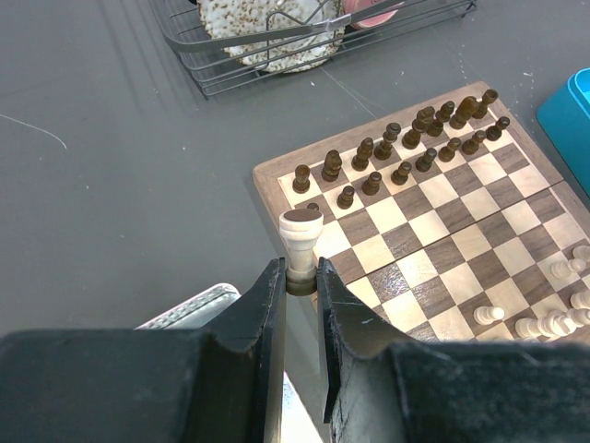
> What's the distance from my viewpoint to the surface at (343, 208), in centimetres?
34.3
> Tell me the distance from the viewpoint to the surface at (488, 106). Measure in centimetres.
39.7
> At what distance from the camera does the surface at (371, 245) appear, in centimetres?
33.3
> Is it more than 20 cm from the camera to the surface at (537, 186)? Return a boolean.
True
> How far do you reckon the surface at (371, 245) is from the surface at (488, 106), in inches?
8.5
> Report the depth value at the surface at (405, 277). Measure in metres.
0.324
